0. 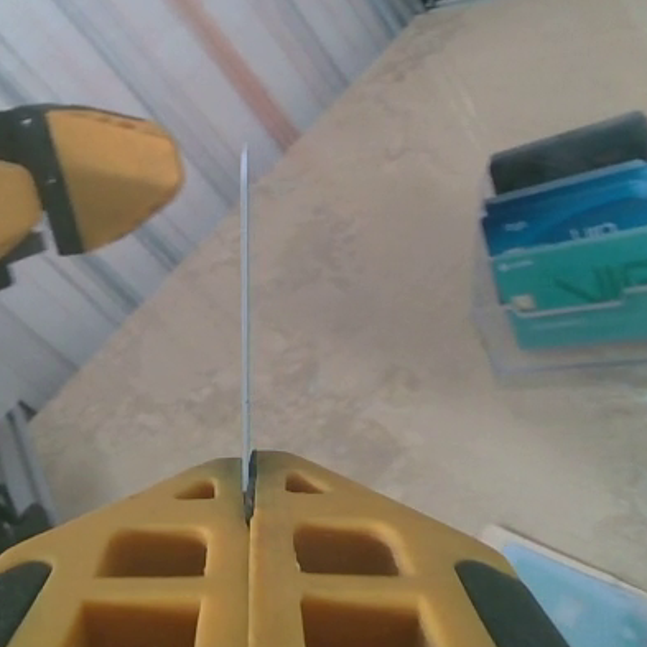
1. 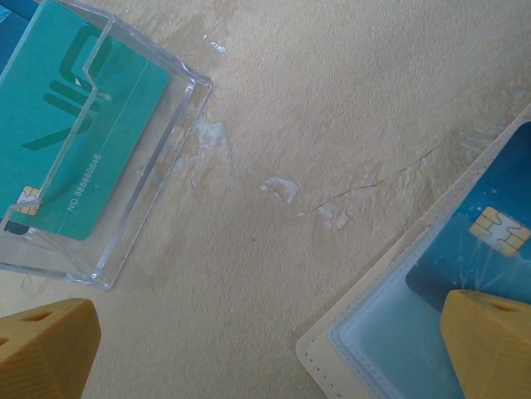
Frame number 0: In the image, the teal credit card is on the right.
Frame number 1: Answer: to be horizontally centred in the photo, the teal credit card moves right.
